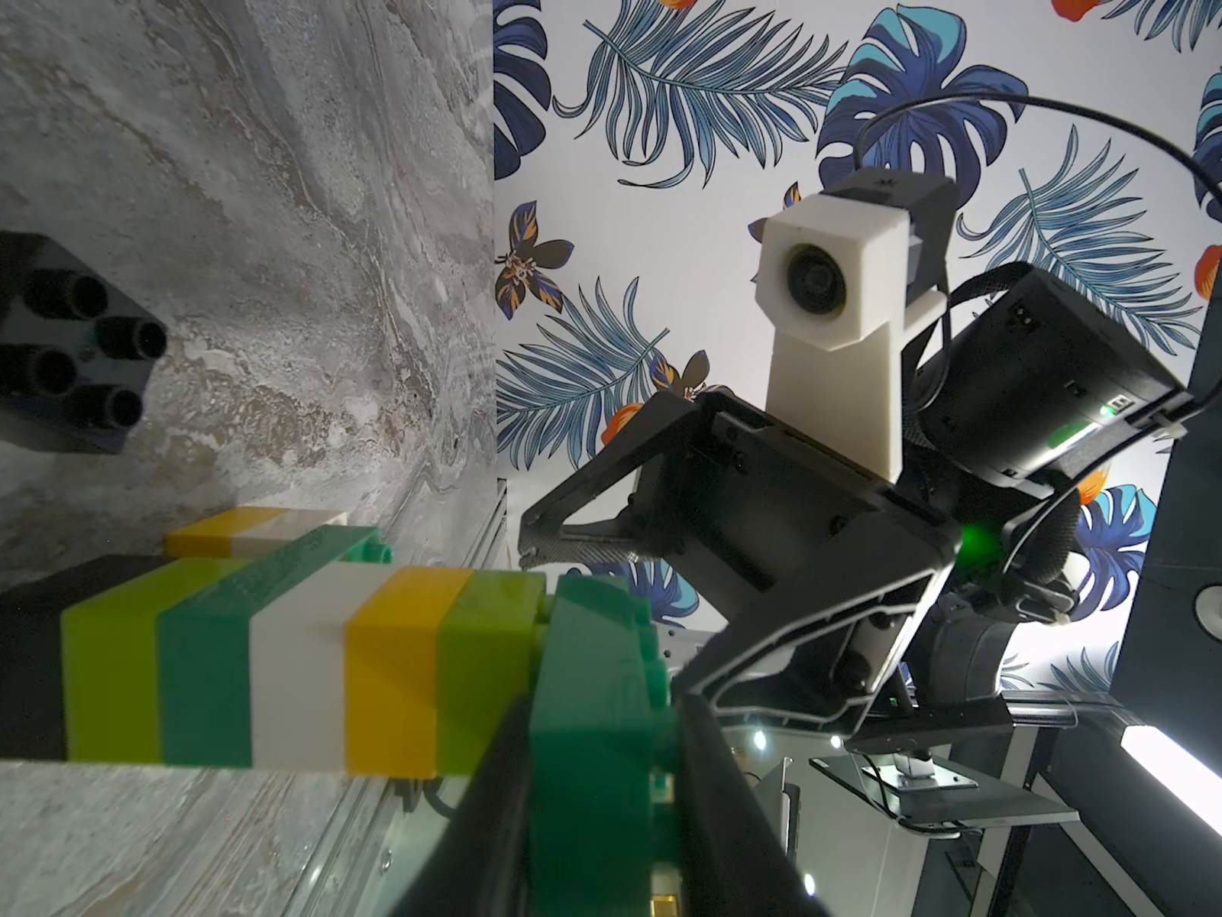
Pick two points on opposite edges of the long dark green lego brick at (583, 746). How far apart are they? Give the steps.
Physical size ≈ 1.6 cm
Endpoints: (530, 746), (651, 747)
Apparent size = sqrt((651 - 530)^2 + (747 - 746)^2) = 121 px
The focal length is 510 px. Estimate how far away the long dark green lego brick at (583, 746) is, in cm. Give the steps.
Distance = focal length * physical size / apparent size = 510 * 1.6 / 121 = 6.7 cm
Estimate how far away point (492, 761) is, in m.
0.064
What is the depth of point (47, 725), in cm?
9.8
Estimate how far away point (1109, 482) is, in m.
0.746
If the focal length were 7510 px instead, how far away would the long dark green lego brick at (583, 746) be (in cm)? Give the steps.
Distance = focal length * physical size / apparent size = 7510 * 1.6 / 121 = 99.3 cm
